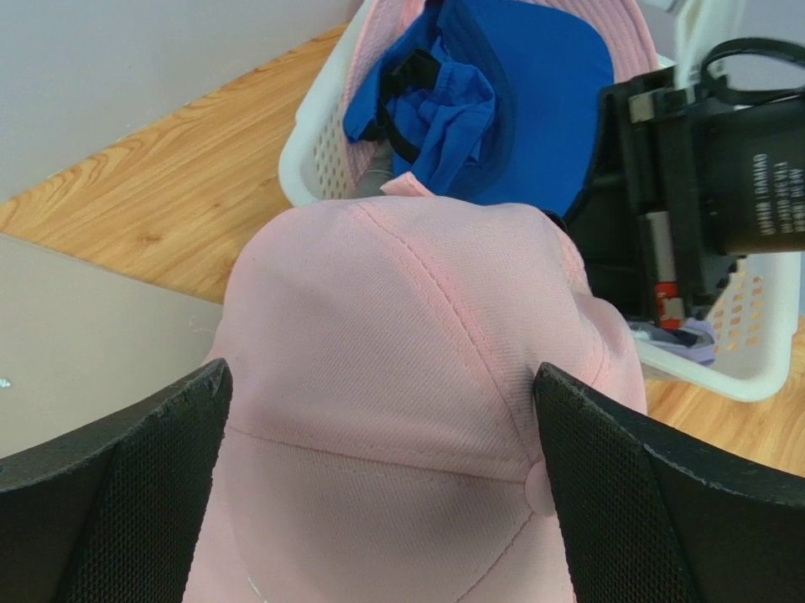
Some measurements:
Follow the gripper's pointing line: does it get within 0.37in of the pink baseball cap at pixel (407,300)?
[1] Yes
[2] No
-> [2]
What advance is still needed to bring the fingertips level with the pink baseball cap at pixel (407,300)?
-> 12mm.
